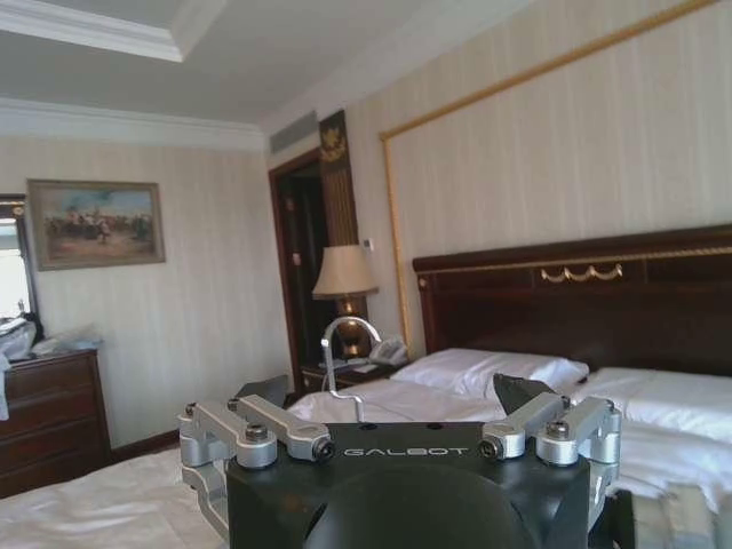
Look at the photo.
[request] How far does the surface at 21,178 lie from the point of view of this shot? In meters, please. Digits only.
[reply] 2.96
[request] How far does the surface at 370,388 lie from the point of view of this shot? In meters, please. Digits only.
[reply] 1.98
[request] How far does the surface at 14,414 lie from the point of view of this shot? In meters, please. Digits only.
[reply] 2.51
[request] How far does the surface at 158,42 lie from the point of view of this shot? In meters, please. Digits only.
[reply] 2.56
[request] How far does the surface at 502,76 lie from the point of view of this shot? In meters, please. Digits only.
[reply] 2.19
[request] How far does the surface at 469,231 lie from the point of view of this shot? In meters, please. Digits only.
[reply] 2.45
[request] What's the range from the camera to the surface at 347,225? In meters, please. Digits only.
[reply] 3.25
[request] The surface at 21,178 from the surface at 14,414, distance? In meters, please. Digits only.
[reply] 1.53
